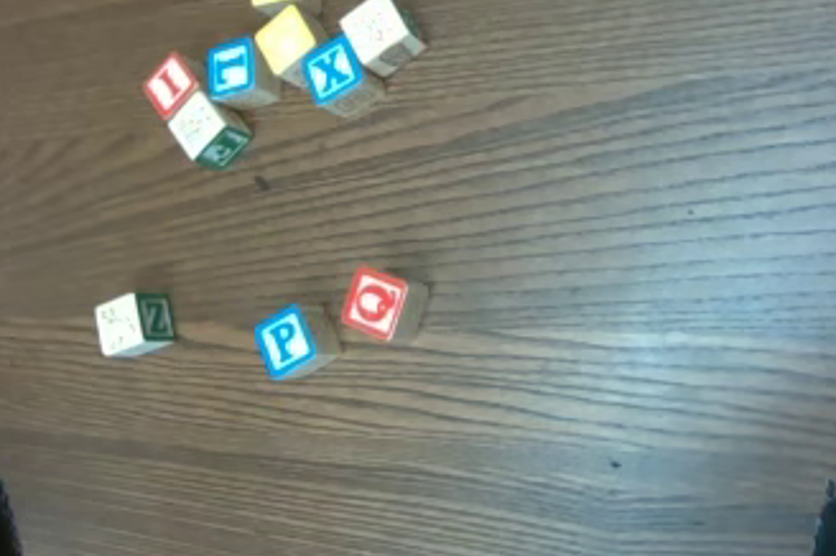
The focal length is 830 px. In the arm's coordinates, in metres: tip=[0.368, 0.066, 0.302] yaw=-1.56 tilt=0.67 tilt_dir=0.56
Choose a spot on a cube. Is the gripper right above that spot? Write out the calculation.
Cube: pixel (375, 26)
Where the gripper would land: (673, 380)
Offset right in the picture ≈ -0.141 m
Offset up in the picture ≈ 0.179 m
Picture right, in the arm's axes = (cos(yaw), sin(yaw)) = (cos(-1.56), sin(-1.56)) = (0.011, -1.000)
Picture up, in the arm's axes = (-sin(yaw), cos(yaw)) = (1.000, 0.011)
Move = offset right * picture right + offset up * picture up = -0.141 * (0.011, -1.000) + 0.179 * (1.000, 0.011) = (0.177, 0.143) m
Target = tip + move = (0.368, 0.066) + (0.177, 0.143) = (0.545, 0.209) m
Length of the move = sqrt(0.177^2 + 0.143^2) = 0.228 m
Lined up (within 0.02 m)? 0.228 >= 0.02, so no
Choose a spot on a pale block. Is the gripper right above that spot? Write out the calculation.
Pale block: pixel (291, 34)
Where the gripper would land: (673, 380)
Offset right in the picture ≈ -0.192 m
Offset up in the picture ≈ 0.181 m
Picture right, in the arm's axes = (cos(yaw), sin(yaw)) = (cos(-1.56), sin(-1.56)) = (0.011, -1.000)
Picture up, in the arm's axes = (-sin(yaw), cos(yaw)) = (1.000, 0.011)
Move = offset right * picture right + offset up * picture up = -0.192 * (0.011, -1.000) + 0.181 * (1.000, 0.011) = (0.179, 0.194) m
Target = tip + move = (0.368, 0.066) + (0.179, 0.194) = (0.547, 0.260) m
Length of the move = sqrt(0.179^2 + 0.194^2) = 0.264 m
Lined up (within 0.02 m)? 0.264 >= 0.02, so no
